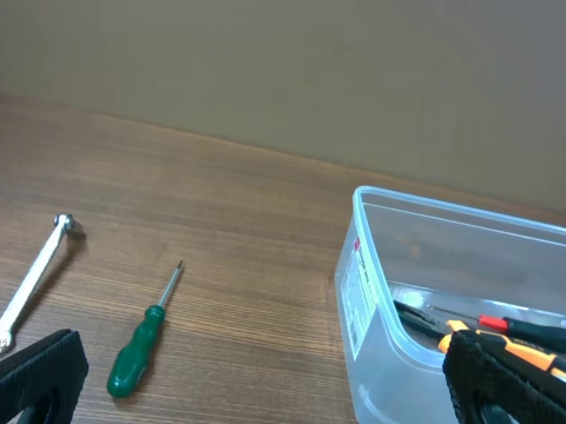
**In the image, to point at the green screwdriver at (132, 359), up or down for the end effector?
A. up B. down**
B.

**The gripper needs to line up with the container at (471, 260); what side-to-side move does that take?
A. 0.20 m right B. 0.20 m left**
A.

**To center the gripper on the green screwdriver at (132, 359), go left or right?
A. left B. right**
A.

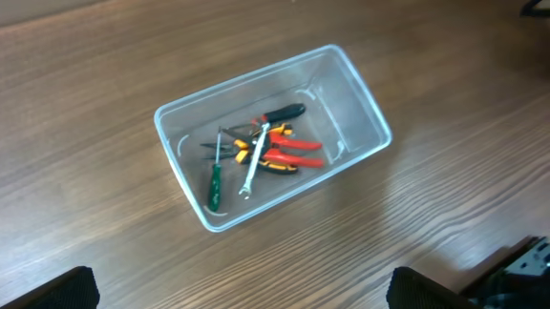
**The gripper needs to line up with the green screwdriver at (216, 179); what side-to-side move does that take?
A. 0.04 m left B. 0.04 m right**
A.

